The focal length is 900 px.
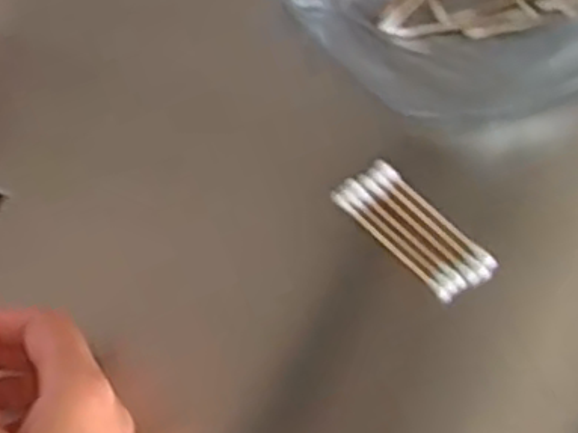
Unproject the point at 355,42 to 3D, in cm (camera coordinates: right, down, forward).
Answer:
(3.4, -8.8, 45.7)

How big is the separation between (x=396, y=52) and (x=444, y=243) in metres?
0.103

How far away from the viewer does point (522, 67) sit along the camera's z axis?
441 millimetres

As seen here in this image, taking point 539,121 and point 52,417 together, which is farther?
point 539,121

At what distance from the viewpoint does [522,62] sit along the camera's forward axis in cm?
44.2

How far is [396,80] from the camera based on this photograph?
45.1 cm

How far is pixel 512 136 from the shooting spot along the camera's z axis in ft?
1.543

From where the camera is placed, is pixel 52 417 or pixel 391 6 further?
pixel 391 6

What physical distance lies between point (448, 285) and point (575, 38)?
5.39 inches

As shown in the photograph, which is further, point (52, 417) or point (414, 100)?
point (414, 100)

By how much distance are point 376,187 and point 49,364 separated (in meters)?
0.178

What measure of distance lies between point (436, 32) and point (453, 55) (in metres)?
0.015

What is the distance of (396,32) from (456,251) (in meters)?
0.117

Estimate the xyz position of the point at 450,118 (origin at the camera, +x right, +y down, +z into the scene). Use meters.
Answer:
(0.079, -0.048, 0.438)

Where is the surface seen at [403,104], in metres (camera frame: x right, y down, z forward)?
(0.056, -0.055, 0.441)

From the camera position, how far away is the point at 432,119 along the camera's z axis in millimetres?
439

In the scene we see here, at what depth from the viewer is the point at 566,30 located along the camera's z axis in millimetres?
445

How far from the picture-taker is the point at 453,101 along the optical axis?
1.441 feet

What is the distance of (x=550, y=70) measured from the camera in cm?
43.0

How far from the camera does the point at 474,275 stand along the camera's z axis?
0.420m

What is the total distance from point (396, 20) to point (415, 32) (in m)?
0.012
